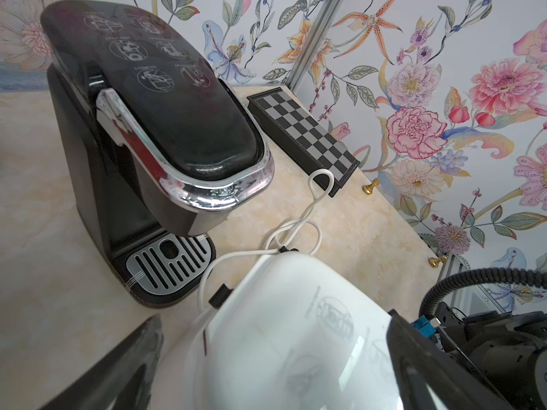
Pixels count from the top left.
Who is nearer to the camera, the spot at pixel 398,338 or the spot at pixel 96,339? the spot at pixel 398,338
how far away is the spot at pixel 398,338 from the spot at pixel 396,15 0.767 meters
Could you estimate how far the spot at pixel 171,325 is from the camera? 0.289 meters
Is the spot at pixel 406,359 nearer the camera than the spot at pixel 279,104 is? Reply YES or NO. YES
